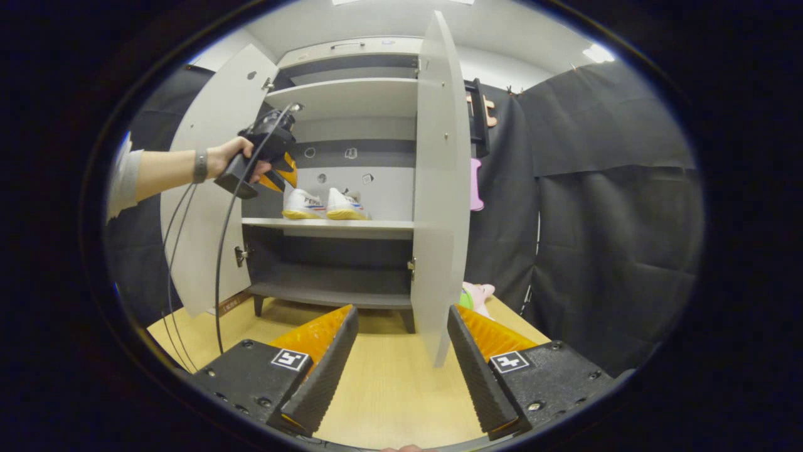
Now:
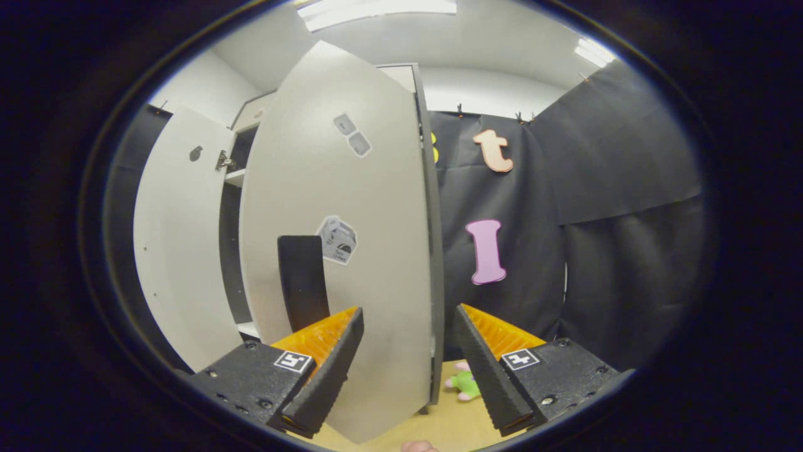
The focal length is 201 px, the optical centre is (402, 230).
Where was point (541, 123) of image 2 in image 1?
[528, 96]
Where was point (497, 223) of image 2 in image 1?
[478, 162]
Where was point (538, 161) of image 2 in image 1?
[520, 124]
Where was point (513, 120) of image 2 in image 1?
[503, 90]
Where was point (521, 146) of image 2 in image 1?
[506, 110]
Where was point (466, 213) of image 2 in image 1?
hidden
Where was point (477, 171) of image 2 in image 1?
hidden
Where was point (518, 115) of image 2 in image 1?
[508, 88]
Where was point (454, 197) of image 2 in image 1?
hidden
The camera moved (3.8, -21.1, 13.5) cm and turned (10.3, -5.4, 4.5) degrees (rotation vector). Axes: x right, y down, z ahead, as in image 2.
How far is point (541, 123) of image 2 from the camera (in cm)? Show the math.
Match in image 1: (528, 96)
Lens distortion: too large to triangulate
Depth by eye ≈ 74.5 cm
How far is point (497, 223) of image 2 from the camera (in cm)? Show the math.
Match in image 1: (478, 162)
Lens distortion: too large to triangulate
Depth by eye ≈ 78.9 cm
